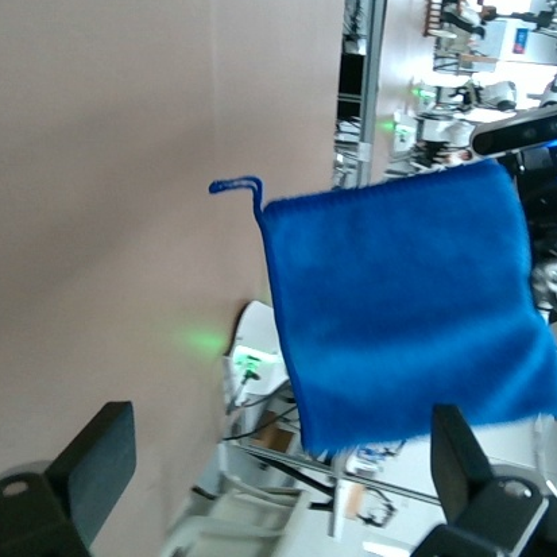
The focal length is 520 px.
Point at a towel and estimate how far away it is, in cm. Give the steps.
Position in the image: (399, 279)
Endpoints: (373, 185), (411, 437)
Size in the image = √((411 - 373)² + (437 - 185)²) = 255 px
True size ≈ 13.7 cm
Depth = focal length · true size / size in the image = 520 · 13.7 / 255 = 27.9 cm
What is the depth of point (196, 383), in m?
0.896
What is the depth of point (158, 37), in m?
0.642
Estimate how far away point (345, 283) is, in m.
0.274
